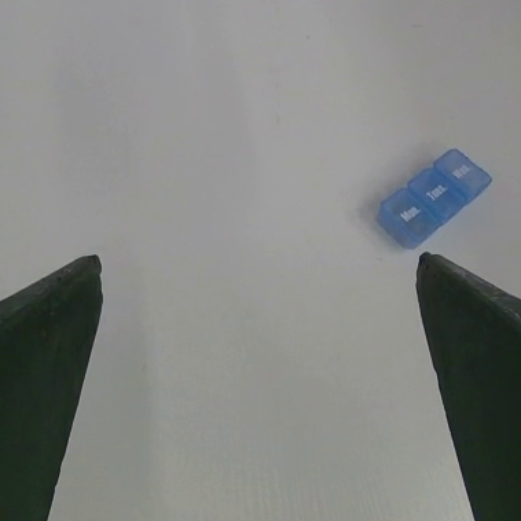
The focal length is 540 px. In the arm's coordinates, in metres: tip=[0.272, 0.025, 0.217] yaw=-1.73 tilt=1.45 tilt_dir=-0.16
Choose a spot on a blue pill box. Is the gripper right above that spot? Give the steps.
Blue pill box: pixel (403, 215)
Spot straight below the gripper: (260, 420)
Offset right in the image ≈ 0.100 m
Offset up in the image ≈ 0.130 m
Image right, in the arm's axes = (cos(yaw), sin(yaw)) = (cos(-1.73), sin(-1.73)) = (-0.159, -0.987)
Image up, in the arm's axes = (-sin(yaw), cos(yaw)) = (0.987, -0.159)
Move = offset right * image right + offset up * image up = 0.100 * (-0.159, -0.987) + 0.130 * (0.987, -0.159) = (0.112, -0.119) m
Goal = tip + move = (0.272, 0.025) + (0.112, -0.119) = (0.384, -0.094) m
Distance to move = sqrt(0.112^2 + (-0.119)^2) = 0.163 m
Lined up (within 0.02 m)? 0.163 >= 0.02, so no
